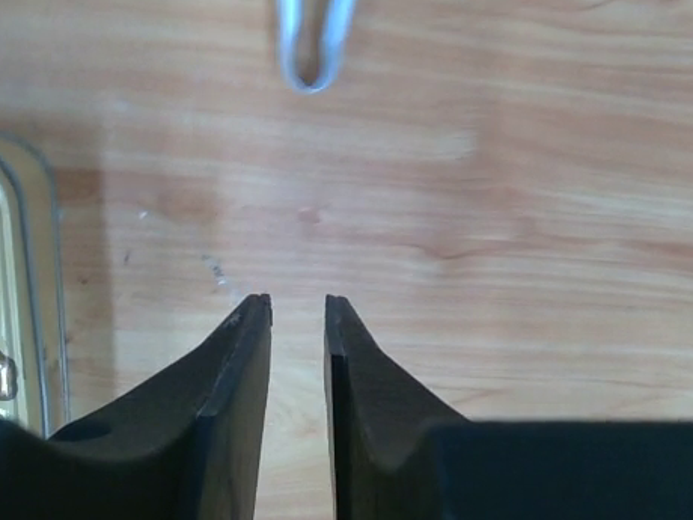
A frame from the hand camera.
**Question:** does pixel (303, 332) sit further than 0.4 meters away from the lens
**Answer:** No

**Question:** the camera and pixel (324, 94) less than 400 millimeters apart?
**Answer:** Yes

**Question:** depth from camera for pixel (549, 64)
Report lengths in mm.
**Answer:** Somewhere near 268 millimeters.

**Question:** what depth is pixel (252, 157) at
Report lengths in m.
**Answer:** It's about 0.246 meters away.

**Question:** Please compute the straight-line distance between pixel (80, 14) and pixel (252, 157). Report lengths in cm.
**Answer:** About 7.9 centimeters apart.

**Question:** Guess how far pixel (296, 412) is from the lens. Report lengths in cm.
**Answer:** I'd estimate 27.4 centimeters.

